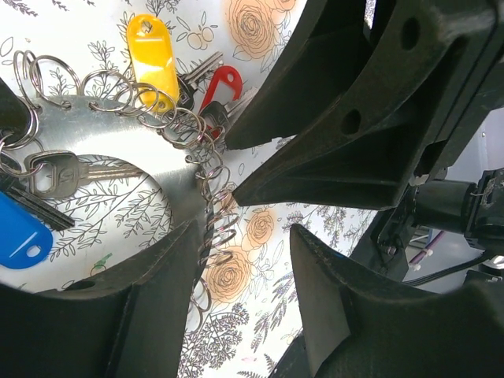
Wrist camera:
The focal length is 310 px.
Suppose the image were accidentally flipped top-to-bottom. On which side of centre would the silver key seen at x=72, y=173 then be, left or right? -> left
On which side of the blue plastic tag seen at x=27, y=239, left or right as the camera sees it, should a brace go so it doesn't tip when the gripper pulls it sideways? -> right
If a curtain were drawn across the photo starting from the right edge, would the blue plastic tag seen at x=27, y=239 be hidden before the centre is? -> no
